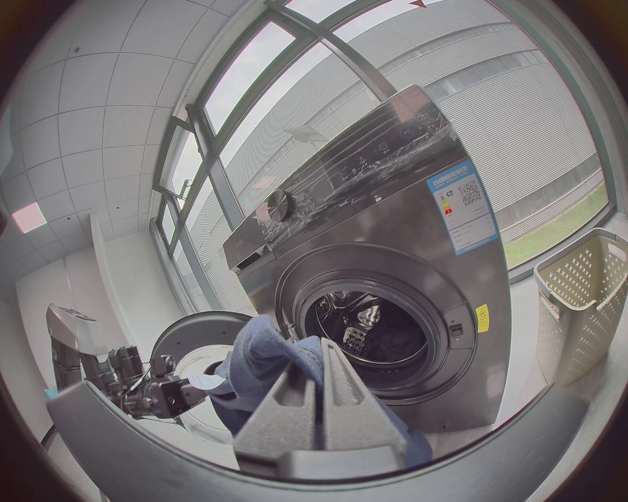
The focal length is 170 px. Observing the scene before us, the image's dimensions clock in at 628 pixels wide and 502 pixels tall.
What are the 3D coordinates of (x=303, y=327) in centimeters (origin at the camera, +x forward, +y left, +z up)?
(40.1, 2.9, -19.3)

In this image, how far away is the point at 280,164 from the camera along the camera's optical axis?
1204mm

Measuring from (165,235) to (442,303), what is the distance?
4539 mm

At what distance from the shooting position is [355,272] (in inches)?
11.52

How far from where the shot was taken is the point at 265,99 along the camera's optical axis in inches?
42.61

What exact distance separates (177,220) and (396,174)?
3.309 metres

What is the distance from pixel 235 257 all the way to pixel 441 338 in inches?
20.02

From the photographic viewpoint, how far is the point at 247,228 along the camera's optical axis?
390 mm

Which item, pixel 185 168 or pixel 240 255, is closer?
pixel 240 255

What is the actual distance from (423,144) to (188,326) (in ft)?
1.880

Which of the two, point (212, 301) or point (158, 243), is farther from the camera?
point (158, 243)

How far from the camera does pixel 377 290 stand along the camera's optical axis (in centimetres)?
27.3

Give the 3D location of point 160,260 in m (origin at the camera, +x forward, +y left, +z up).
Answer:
(2.903, 3.373, -0.234)

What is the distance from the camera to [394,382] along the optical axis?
1.039 ft

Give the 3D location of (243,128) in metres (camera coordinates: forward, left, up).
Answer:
(1.264, 0.645, 1.099)

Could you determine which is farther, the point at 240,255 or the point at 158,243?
the point at 158,243

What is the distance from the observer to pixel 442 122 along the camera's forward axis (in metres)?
0.145

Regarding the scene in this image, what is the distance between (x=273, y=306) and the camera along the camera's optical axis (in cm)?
43.6

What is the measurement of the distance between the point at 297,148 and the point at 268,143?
292mm

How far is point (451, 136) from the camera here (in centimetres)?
14.7

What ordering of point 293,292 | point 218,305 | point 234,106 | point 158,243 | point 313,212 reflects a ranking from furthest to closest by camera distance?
point 158,243 → point 218,305 → point 234,106 → point 293,292 → point 313,212

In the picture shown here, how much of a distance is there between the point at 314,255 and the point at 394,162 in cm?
20.4

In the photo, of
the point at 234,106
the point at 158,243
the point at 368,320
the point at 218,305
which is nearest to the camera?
the point at 368,320
